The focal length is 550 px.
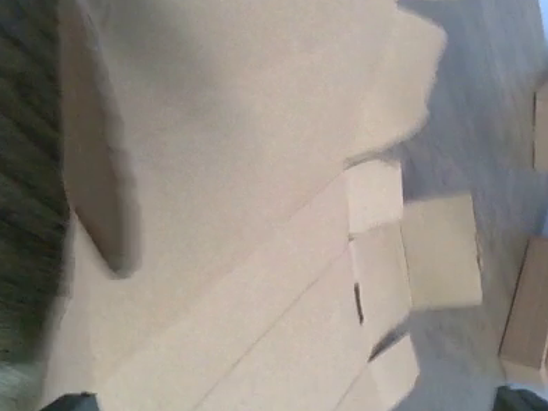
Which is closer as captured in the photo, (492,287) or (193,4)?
(193,4)

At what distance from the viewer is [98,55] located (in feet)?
0.311

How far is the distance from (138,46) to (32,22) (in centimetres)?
6.6

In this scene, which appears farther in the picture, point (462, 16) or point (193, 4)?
point (462, 16)

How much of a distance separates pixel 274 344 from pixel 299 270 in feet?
0.128

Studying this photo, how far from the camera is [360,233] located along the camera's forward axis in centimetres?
33.0

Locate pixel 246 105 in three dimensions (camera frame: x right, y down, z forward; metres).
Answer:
(-0.008, -0.030, 0.166)

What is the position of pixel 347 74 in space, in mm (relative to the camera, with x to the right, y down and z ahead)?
(30, -53, 223)

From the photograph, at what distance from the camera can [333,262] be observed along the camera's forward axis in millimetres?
310

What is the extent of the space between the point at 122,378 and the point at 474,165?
40.8cm

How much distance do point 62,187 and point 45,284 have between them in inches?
1.19

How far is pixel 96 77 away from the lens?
0.316ft

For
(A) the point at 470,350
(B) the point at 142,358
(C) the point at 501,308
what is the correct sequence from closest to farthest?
(B) the point at 142,358 < (A) the point at 470,350 < (C) the point at 501,308

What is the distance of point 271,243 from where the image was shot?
0.832 ft

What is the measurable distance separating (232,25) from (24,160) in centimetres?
7.3

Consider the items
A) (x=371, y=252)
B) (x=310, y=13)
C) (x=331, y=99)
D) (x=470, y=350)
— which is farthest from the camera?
(x=470, y=350)

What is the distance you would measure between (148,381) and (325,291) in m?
0.127

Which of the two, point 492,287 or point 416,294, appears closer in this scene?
point 416,294

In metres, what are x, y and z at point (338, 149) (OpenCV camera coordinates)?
(0.032, -0.027, 0.271)

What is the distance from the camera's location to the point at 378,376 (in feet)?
1.240

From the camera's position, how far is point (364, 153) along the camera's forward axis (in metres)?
0.305

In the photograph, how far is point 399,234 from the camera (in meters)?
0.377

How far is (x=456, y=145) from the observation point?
0.460 m
